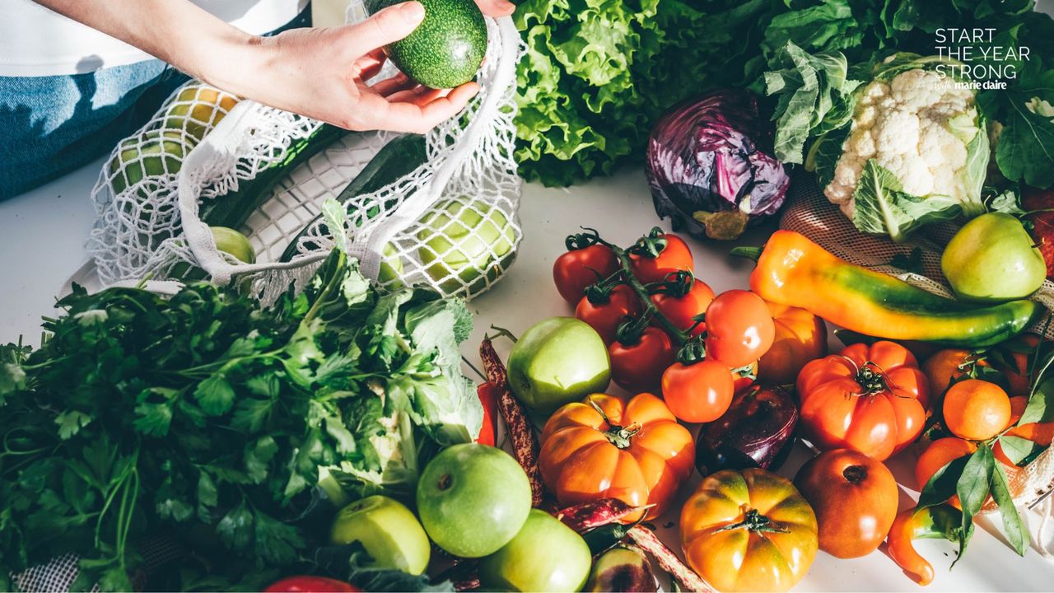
Compared with the orange tomato at x=616, y=451, is the green apple at x=473, y=499 farther from the camera?
=> no
Nearer to camera: the red tomato at x=863, y=400, or the green zucchini at x=373, y=179?
=> the red tomato
In this picture, how far from the camera is the spot at pixel x=708, y=191?
=> about 69.4 centimetres
Need depth of the spot at pixel x=7, y=465 from the camera.
=> about 45.0 centimetres
How far does the camera sit from the spot at pixel x=41, y=478?
=> about 43.2 centimetres
